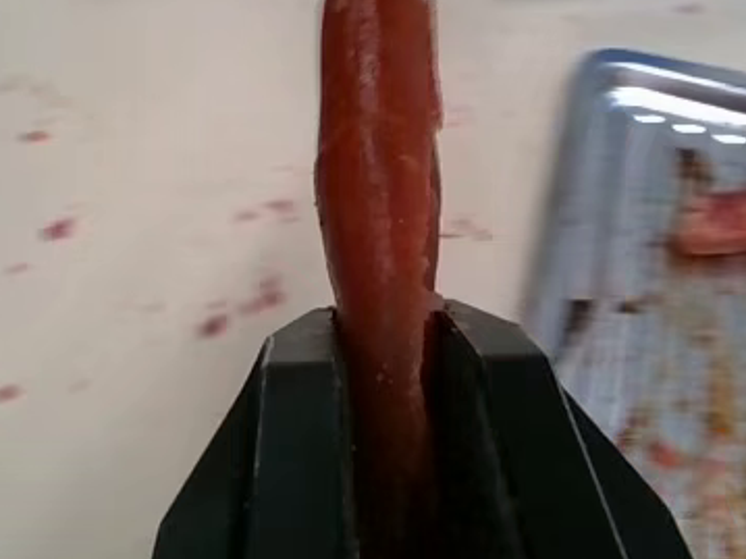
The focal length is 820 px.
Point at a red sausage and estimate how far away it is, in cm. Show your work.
Pixel: (381, 158)
Endpoints: (337, 309), (441, 306)
Size in pixels = sqrt((441 - 337)^2 + (309 - 306)^2) = 104 px
Physical size: about 1.1 cm
Distance from the camera = focal length * physical size / size in pixels = 820 * 1.1 / 104 = 8.7 cm
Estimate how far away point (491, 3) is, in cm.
28.4
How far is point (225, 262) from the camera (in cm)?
22.2
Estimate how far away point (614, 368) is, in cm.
20.4
